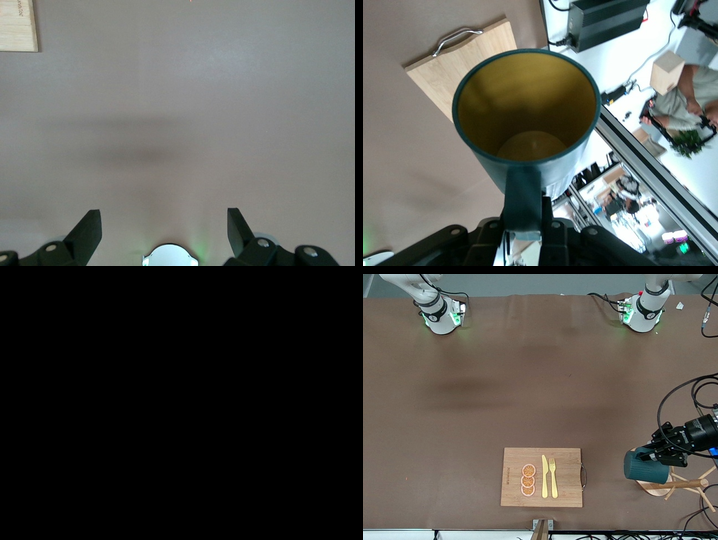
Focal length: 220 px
Prompt: What is the distance between the camera and the point at x=684, y=80?
Response: Roughly 1531 mm from the viewpoint.

Prompt: What is the distance between the camera and the point at x=499, y=51?
Response: Roughly 506 mm from the viewpoint.

Prompt: What is the distance between the camera and the cup at x=530, y=110?
Response: Roughly 179 mm from the viewpoint.

Prompt: What is the distance between the camera and the point at x=416, y=113?
Response: Roughly 524 mm from the viewpoint.

Prompt: What is the distance between the camera and the point at x=399, y=64?
Response: Roughly 424 mm from the viewpoint.

Prompt: What is the distance between the camera and the point at x=405, y=178?
Response: Roughly 671 mm from the viewpoint.

Prompt: Quick one: depth of the point at x=512, y=96?
Response: Approximately 159 mm.

